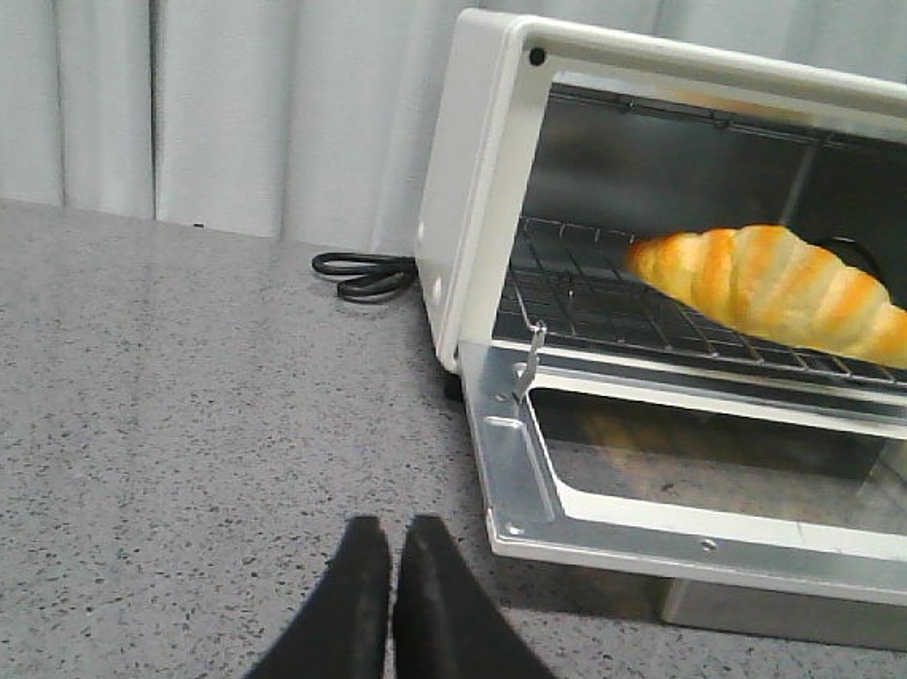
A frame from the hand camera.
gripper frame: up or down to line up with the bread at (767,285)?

Go down.

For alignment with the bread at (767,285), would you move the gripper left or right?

My answer: right.

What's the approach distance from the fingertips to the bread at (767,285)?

27.2 cm ahead.

